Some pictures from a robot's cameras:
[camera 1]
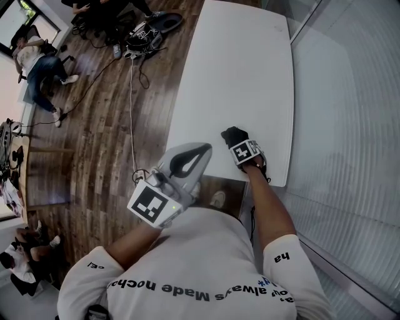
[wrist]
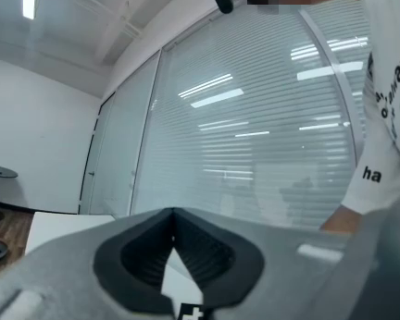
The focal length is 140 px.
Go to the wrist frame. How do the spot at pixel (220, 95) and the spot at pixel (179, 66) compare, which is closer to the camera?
The spot at pixel (220, 95)

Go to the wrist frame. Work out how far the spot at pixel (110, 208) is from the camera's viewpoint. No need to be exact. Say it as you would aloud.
One thousand seventy-four millimetres

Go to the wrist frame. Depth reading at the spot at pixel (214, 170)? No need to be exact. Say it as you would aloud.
Six hundred thirteen millimetres

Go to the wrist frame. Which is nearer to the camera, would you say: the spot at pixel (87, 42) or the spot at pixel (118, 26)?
The spot at pixel (118, 26)

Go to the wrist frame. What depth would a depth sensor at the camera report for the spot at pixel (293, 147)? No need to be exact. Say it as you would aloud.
Four hundred fifty-four millimetres

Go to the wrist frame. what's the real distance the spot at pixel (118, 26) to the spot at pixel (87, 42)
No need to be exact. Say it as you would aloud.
Nine hundred ninety-one millimetres

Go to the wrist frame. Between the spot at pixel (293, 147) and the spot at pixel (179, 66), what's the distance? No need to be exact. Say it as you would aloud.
Eight hundred ninety-nine millimetres

